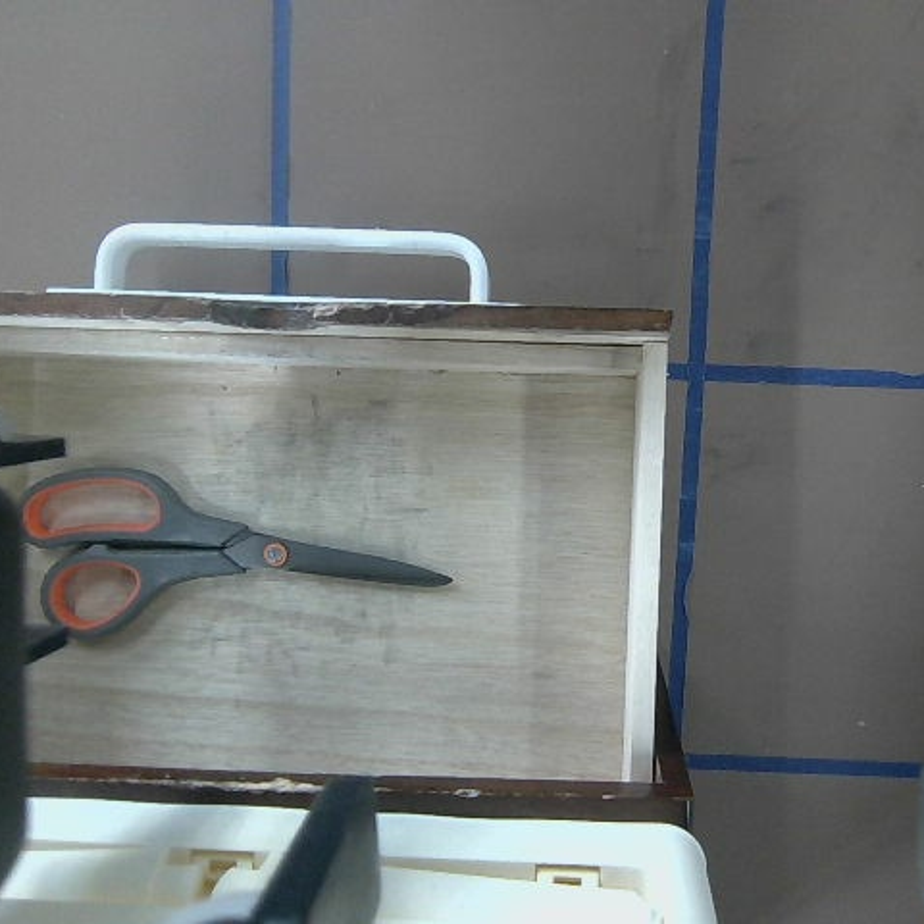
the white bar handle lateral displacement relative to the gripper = Left by 20.2 centimeters
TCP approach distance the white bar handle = 23.1 centimeters
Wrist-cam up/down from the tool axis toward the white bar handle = Up
